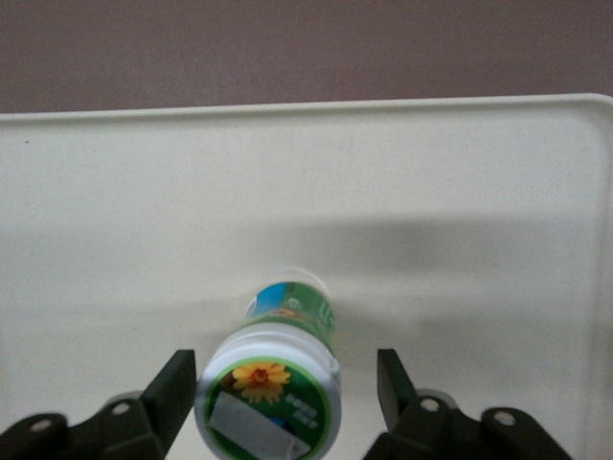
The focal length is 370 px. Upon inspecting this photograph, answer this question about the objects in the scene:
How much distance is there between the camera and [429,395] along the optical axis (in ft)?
0.335

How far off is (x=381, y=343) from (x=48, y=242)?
205 millimetres

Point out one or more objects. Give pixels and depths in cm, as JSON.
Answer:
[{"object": "green gum", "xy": [275, 388], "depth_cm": 13.1}, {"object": "beige tray", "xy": [460, 192], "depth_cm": 20.1}]

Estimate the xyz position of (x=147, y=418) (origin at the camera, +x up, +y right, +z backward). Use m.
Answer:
(-0.050, -0.044, -0.098)

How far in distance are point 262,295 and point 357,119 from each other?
108 mm

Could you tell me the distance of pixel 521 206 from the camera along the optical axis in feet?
0.657

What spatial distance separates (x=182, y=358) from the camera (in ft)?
0.428

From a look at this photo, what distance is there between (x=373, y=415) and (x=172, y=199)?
0.174 meters

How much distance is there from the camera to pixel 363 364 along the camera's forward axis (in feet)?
0.715

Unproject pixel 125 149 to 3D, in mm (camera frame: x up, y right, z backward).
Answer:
(46, -104, -206)

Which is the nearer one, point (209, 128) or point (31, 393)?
point (209, 128)

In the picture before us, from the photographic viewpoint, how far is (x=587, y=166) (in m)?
0.195

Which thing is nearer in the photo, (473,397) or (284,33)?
(284,33)

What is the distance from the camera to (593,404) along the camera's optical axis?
8.43 inches

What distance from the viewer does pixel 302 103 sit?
7.67 inches

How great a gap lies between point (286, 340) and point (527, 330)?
0.507 feet

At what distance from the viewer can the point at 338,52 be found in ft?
0.639

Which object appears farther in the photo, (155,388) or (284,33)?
(284,33)
